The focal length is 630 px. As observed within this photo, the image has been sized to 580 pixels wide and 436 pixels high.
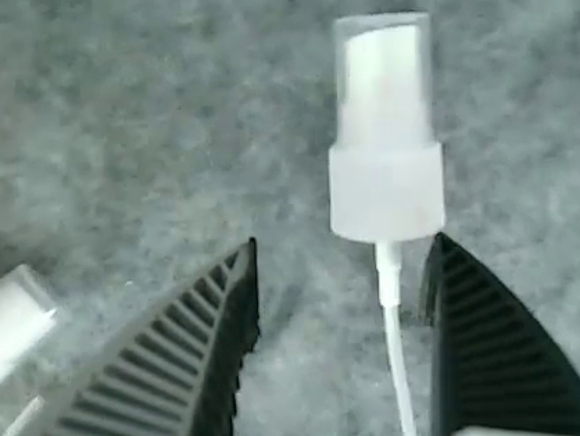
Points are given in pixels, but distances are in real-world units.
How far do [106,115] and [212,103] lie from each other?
25 millimetres

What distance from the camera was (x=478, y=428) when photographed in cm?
8.2

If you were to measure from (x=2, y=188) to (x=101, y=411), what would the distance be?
3.41 inches

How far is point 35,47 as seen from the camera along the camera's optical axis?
144 mm

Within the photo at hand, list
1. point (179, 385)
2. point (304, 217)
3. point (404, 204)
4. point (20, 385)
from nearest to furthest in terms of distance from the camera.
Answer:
point (179, 385)
point (404, 204)
point (304, 217)
point (20, 385)

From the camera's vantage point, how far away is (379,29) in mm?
126

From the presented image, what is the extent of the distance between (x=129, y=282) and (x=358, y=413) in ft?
0.221

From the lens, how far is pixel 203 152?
147 millimetres

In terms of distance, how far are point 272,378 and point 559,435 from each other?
0.093 m

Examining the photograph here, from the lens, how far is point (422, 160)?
0.128 m

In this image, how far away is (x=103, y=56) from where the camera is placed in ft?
0.470

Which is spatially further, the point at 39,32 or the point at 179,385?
the point at 39,32

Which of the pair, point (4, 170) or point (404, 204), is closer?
point (404, 204)

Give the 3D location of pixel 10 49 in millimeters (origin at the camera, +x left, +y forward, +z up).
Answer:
(64, 145, 38)

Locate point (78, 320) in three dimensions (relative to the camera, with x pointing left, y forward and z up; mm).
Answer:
(54, 164, -26)

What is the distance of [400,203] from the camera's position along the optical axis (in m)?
0.128

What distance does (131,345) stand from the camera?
0.101 m
